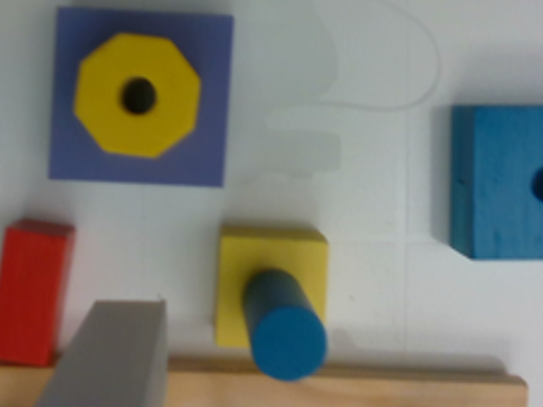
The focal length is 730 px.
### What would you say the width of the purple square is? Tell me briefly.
7.9 centimetres

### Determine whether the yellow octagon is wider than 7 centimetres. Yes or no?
No

